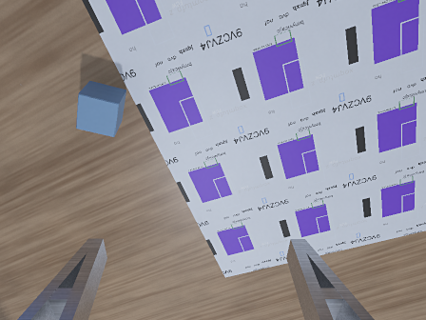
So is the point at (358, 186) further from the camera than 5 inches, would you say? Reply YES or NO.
YES

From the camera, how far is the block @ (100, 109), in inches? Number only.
7.1

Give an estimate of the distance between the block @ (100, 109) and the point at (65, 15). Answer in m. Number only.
0.057

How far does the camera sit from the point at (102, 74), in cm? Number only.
19.4

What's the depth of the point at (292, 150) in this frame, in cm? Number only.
23.1

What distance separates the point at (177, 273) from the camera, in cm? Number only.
30.6

